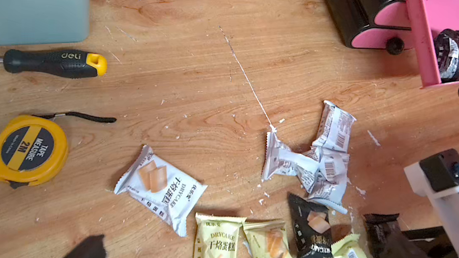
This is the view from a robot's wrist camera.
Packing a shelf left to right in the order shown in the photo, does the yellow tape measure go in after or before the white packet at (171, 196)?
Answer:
Before.
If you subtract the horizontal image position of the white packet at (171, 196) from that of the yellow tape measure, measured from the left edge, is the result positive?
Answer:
No.
